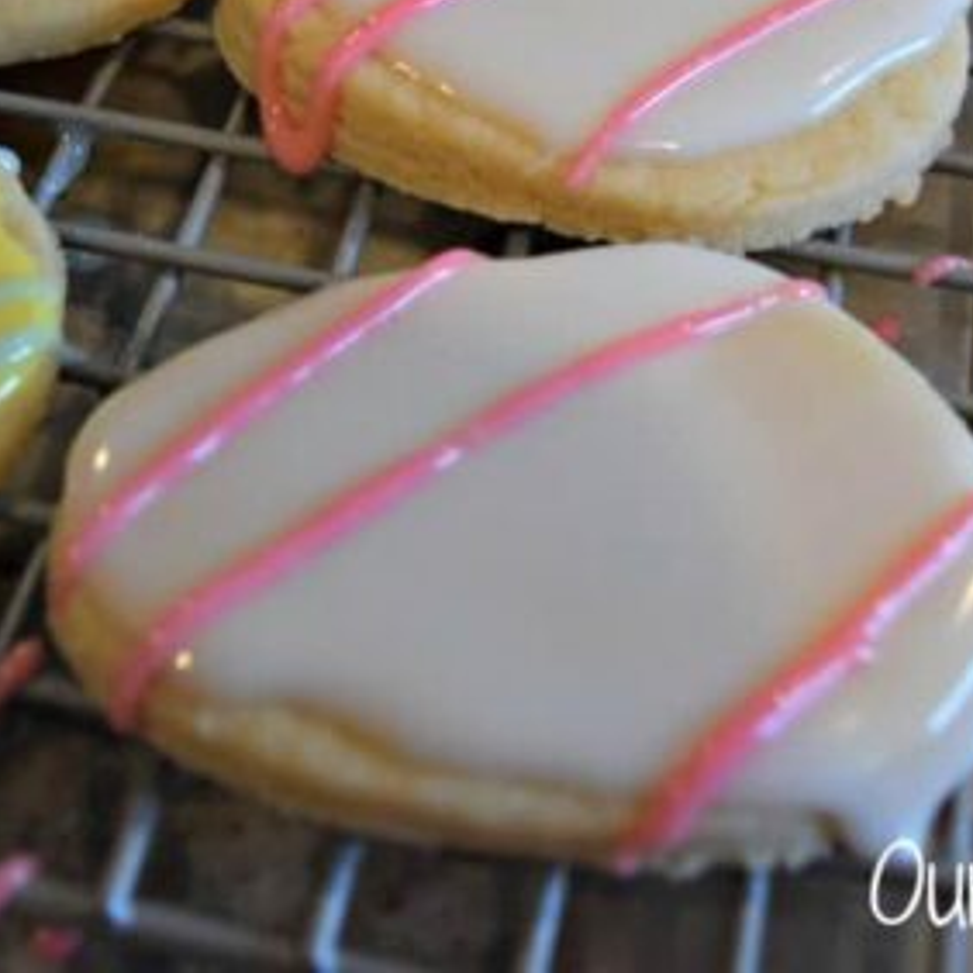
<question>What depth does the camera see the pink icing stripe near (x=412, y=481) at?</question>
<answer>263 millimeters</answer>
